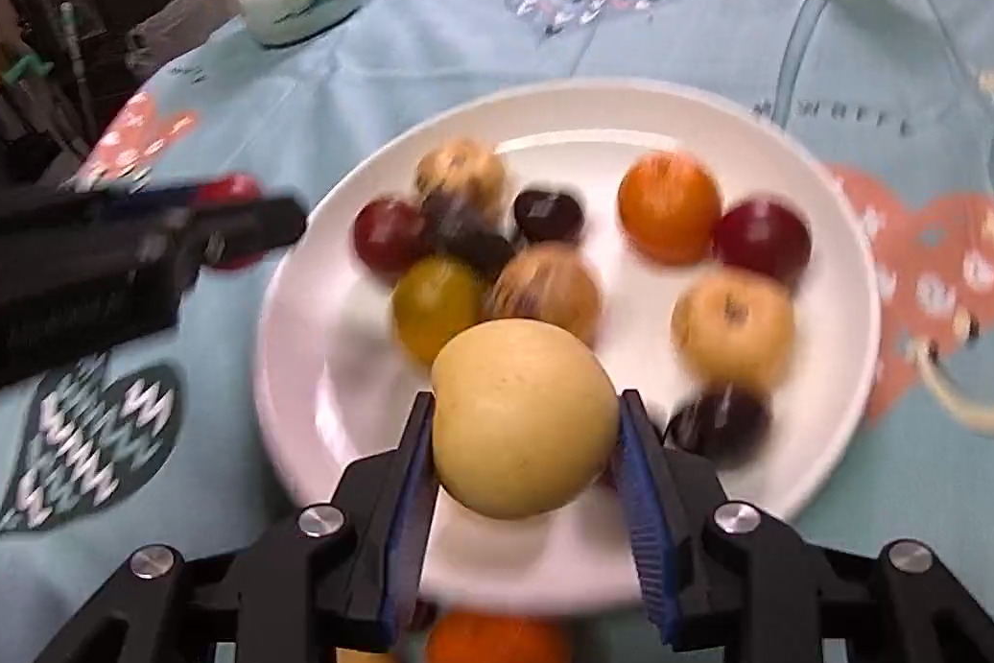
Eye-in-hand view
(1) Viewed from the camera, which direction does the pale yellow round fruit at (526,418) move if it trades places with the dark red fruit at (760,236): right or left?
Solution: right
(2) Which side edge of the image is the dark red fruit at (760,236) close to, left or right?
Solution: right
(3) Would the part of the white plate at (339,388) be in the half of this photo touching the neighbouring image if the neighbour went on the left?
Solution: yes
